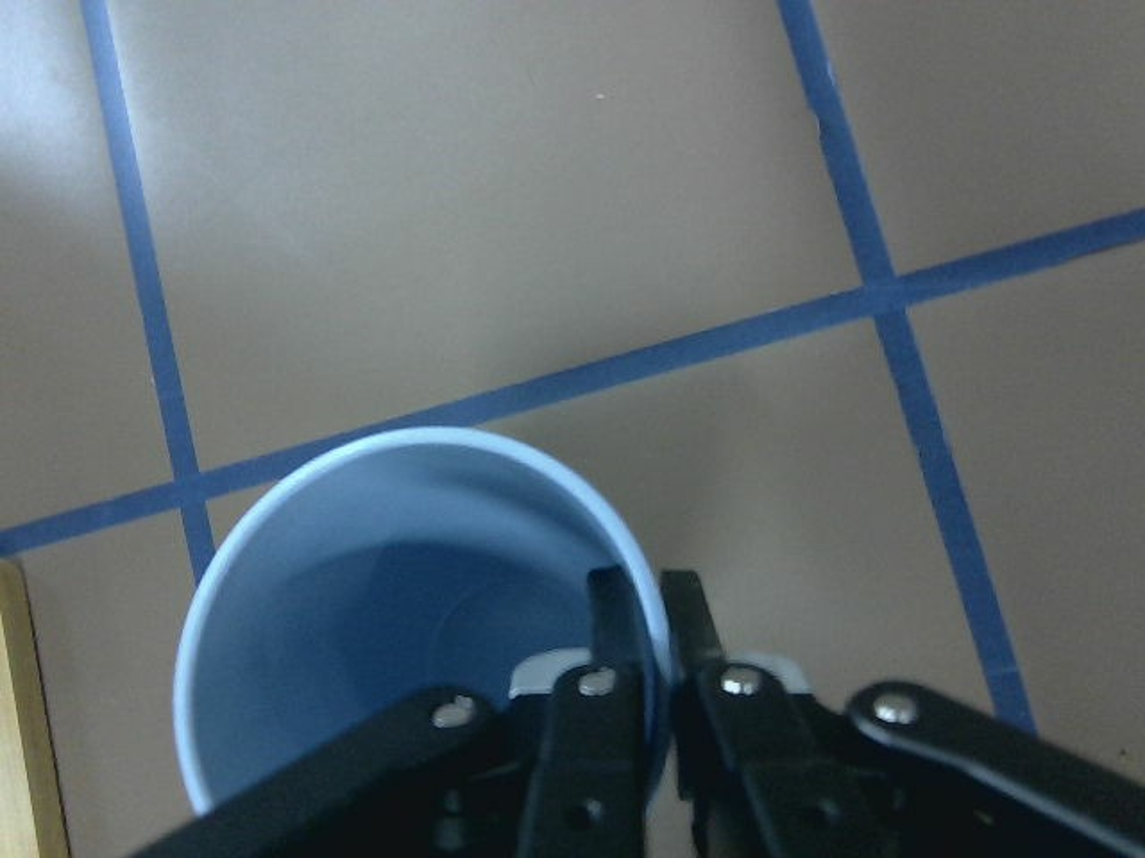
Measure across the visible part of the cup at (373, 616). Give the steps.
Real size ~ 8.5 cm
Opposite edges: (186, 625), (663, 604)
Apparent size = sqrt((663 - 186)**2 + (625 - 604)**2) = 477 px
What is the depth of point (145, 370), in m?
0.295
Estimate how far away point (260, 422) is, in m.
0.287
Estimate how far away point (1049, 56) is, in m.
0.252
